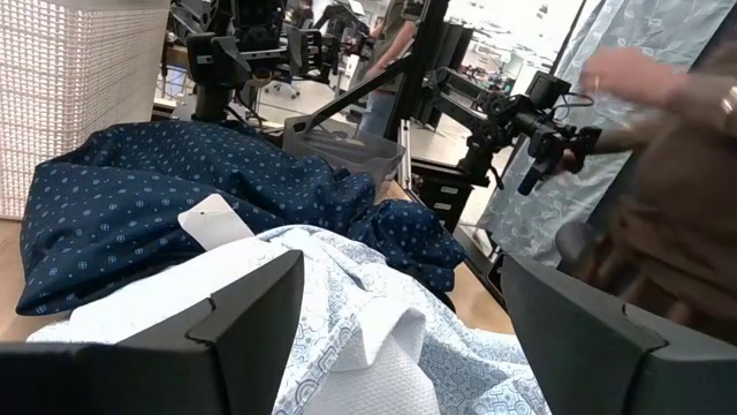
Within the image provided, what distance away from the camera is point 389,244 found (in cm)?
39.6

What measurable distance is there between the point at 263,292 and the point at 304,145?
1.897 ft

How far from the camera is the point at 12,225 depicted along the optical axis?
310 mm

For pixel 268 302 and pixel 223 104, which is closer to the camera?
pixel 268 302

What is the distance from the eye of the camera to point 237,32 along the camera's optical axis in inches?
20.00

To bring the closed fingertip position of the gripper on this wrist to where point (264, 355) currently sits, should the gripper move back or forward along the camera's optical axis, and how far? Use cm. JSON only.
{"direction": "back", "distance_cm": 3.3}

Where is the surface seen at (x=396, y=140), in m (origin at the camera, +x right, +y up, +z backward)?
(0.065, 0.179, -0.948)

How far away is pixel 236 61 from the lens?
0.466m

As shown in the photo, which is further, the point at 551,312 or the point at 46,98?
the point at 46,98

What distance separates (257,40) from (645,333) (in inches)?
22.12

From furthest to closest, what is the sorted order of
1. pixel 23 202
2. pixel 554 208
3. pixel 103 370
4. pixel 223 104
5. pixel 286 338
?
pixel 554 208
pixel 223 104
pixel 23 202
pixel 286 338
pixel 103 370

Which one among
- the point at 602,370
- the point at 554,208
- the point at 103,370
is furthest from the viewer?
the point at 554,208

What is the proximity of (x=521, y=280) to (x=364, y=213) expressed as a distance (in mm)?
332

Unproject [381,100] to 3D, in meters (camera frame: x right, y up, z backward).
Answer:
(0.027, 0.280, -0.949)

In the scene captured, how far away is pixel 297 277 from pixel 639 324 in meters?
0.075

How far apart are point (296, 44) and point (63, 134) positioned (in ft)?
1.015

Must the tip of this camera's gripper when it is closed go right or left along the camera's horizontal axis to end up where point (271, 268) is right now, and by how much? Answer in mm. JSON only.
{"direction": "left", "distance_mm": 35}

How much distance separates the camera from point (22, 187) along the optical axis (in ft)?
1.062

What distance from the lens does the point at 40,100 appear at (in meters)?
0.293

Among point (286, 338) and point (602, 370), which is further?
point (286, 338)

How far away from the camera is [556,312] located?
0.080 meters

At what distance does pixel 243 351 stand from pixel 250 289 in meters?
0.014

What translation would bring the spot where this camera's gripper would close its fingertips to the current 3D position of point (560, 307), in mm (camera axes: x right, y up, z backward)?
(30, -1, 31)

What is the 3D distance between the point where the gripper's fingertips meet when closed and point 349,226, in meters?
0.299

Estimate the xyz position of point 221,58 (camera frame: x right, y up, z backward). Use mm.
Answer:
(-192, 196, -476)

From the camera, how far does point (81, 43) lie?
1.040ft

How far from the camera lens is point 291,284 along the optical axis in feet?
0.305
